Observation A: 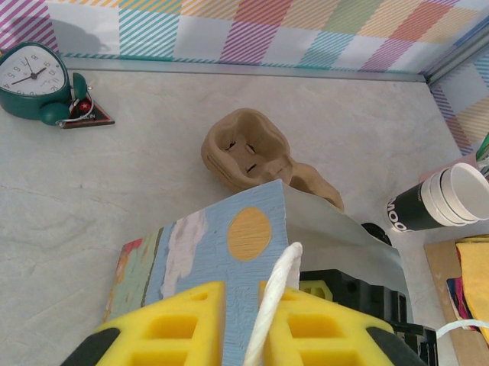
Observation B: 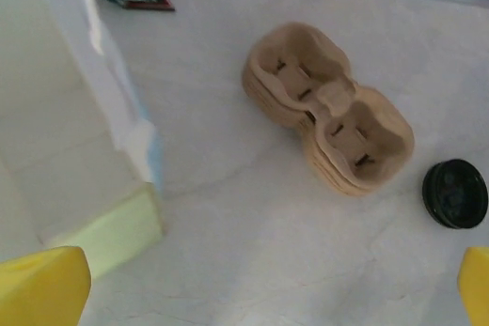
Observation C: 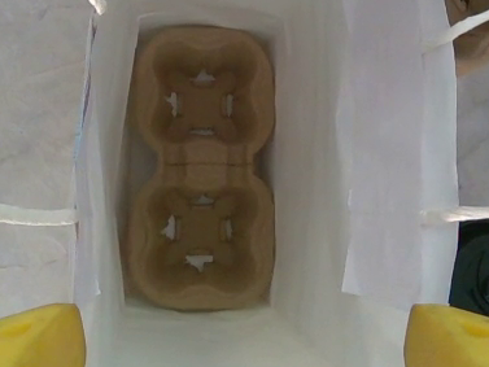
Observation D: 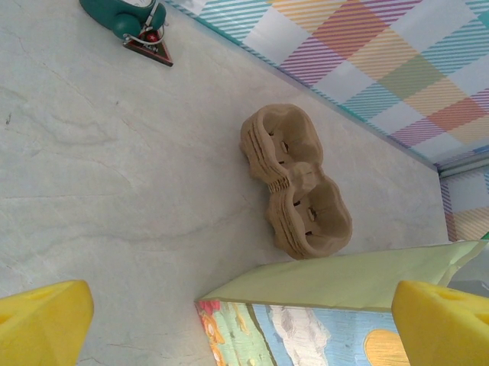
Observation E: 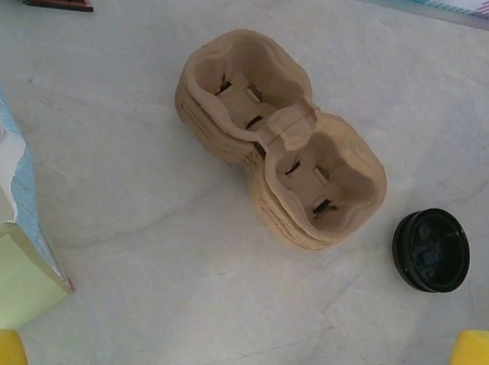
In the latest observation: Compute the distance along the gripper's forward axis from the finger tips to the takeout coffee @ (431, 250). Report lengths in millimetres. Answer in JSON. {"estimate_mm": 324}
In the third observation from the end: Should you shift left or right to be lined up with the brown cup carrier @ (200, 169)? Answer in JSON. {"estimate": "left"}
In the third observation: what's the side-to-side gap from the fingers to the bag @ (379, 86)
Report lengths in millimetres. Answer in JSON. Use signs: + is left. {"left_mm": -58}
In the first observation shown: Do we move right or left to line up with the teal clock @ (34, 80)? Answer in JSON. {"estimate": "left"}
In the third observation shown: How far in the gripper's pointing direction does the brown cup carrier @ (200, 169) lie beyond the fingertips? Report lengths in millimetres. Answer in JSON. {"estimate_mm": 264}
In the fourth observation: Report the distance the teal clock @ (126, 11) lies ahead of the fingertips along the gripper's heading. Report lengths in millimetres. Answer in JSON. {"estimate_mm": 357}
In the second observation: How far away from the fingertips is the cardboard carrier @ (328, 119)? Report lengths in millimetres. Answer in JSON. {"estimate_mm": 319}
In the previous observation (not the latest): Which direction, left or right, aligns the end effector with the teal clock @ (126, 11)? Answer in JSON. {"estimate": "left"}
